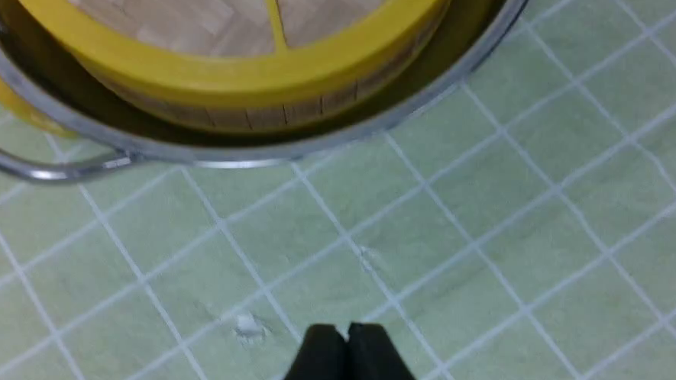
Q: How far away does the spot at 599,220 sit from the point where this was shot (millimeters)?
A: 330
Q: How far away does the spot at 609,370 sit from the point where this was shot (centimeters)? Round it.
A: 31
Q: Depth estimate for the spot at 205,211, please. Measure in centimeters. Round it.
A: 33
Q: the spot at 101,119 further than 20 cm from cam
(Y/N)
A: Y.
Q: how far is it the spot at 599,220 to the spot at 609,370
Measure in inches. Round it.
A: 3
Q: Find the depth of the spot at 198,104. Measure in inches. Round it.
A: 11
